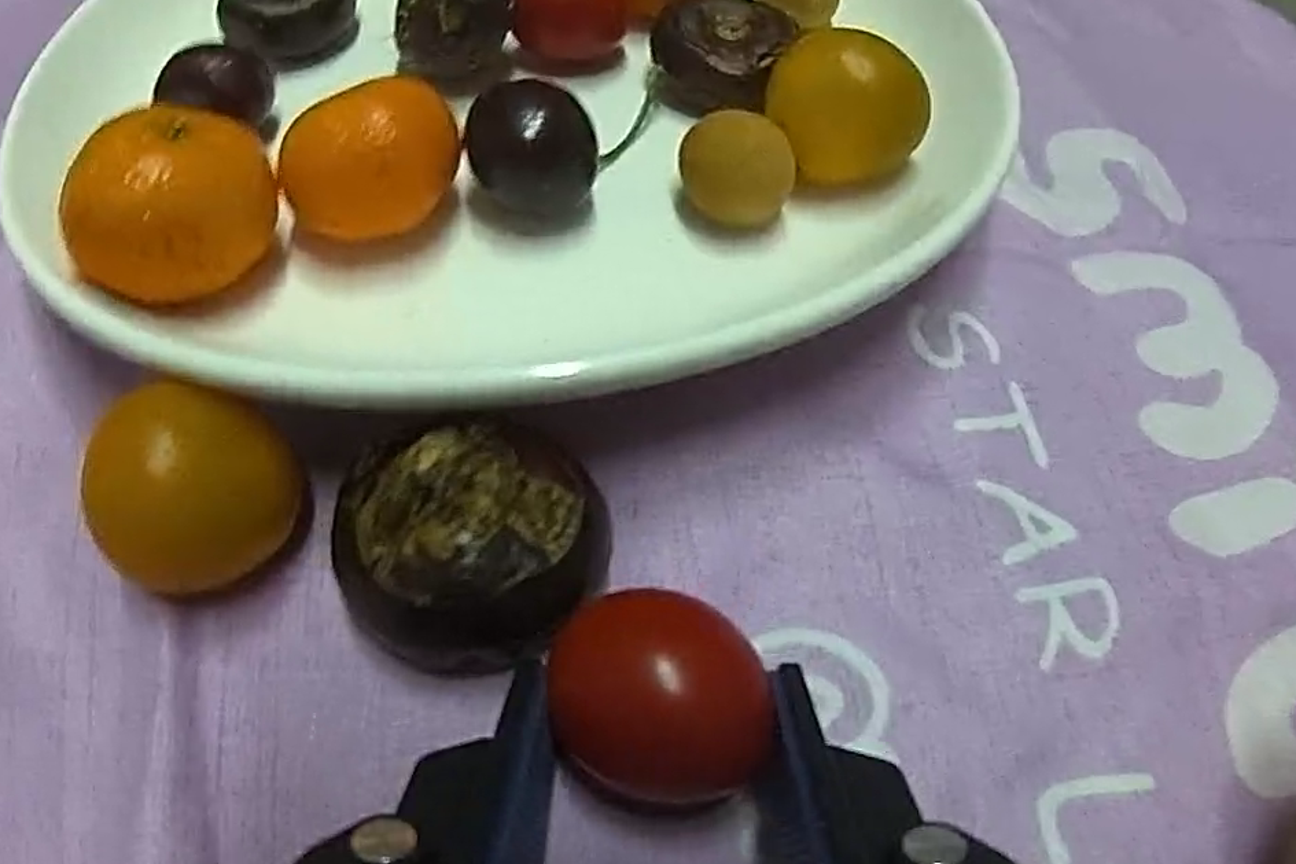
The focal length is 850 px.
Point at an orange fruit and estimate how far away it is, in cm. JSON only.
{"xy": [187, 485], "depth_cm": 11.1}
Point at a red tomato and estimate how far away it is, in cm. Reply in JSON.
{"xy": [665, 727], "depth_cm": 10.2}
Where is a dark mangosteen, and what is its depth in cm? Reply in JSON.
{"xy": [468, 537], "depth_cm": 11.5}
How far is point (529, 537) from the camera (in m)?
0.119
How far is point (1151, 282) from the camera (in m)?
0.187
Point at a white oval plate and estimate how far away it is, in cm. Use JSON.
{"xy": [521, 367], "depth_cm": 11.7}
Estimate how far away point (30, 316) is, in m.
0.155
